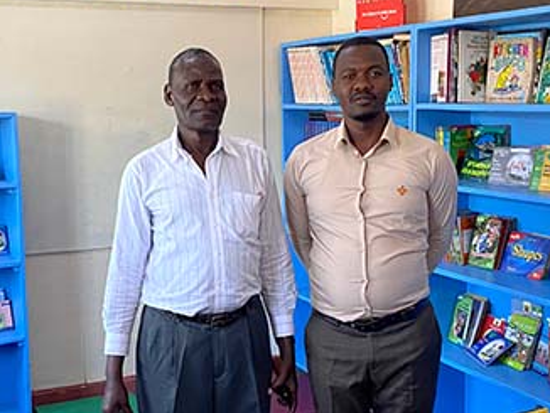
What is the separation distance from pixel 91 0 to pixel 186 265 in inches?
92.0

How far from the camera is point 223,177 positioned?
2449 mm

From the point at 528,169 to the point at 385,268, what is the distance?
48.8 inches

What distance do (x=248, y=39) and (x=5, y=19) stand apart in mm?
1292

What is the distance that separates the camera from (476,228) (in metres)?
3.80

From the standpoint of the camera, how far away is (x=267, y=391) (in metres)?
2.48

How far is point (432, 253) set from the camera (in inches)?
110

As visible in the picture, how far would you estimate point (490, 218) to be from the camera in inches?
147

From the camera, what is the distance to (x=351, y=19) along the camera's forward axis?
4.84 meters

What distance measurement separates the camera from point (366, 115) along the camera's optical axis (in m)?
2.57

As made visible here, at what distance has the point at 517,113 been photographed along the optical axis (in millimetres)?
3669

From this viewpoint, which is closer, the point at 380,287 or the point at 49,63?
the point at 380,287

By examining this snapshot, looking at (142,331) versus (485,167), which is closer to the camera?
(142,331)

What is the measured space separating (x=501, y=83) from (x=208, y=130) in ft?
5.24

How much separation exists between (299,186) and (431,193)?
395mm

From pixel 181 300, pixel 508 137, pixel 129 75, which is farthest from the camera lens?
pixel 129 75

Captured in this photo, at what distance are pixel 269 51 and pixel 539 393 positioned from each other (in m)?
2.39

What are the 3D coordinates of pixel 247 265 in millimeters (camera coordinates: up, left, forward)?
(-168, 79, 2467)

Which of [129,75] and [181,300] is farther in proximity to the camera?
[129,75]

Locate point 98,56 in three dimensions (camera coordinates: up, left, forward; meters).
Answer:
(0.75, 0.88, 4.37)

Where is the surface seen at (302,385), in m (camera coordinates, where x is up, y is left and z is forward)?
(-0.94, -0.15, 4.56)

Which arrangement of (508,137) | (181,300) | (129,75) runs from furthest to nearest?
(129,75) > (508,137) > (181,300)

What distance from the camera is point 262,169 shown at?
2.55 metres
